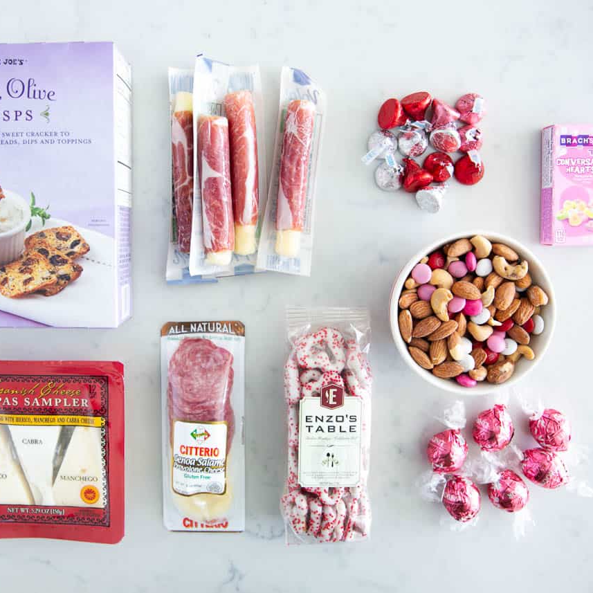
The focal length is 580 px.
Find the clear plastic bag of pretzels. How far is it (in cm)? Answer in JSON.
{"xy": [326, 426], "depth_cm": 37.0}
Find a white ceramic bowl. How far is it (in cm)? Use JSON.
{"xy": [535, 340], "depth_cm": 36.7}
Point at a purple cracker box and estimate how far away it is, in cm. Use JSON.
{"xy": [12, 185], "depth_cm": 35.6}
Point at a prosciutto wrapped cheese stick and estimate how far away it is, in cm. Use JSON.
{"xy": [243, 169], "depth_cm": 36.7}
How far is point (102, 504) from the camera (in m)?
0.402
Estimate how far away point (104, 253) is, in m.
0.358
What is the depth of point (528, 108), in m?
0.397
